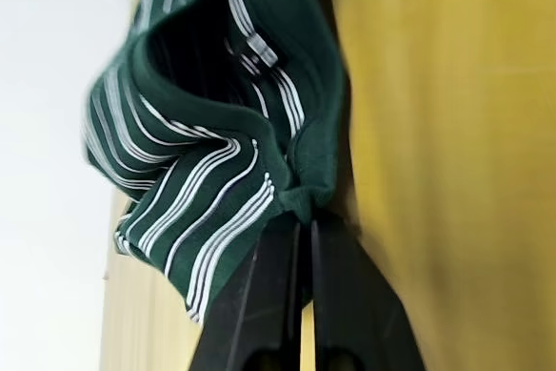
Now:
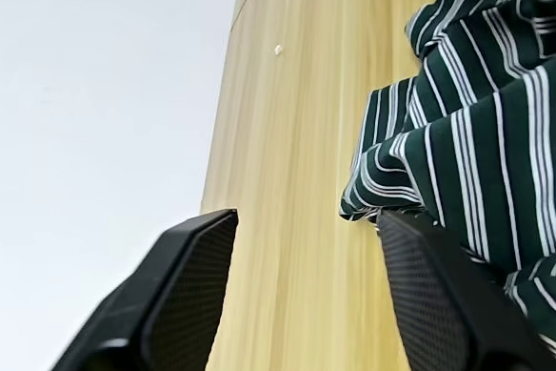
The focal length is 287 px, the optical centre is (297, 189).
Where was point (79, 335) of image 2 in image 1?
on the gripper
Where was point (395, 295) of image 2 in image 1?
on the gripper
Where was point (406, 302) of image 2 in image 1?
on the gripper
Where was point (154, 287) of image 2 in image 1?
on the gripper
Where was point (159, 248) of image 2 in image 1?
on the gripper
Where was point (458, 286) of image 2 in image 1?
on the gripper
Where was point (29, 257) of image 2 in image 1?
out of view
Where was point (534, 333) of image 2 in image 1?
on the gripper
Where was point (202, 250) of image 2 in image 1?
on the gripper
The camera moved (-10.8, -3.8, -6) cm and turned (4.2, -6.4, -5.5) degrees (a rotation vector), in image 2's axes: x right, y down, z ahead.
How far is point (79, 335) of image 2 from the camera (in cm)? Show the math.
Same point in image 1: it moves with the camera, so can't triangulate
Depth ≈ 5.2 cm
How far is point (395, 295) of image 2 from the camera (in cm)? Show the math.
Same point in image 1: it moves with the camera, so can't triangulate
Depth ≈ 8.8 cm
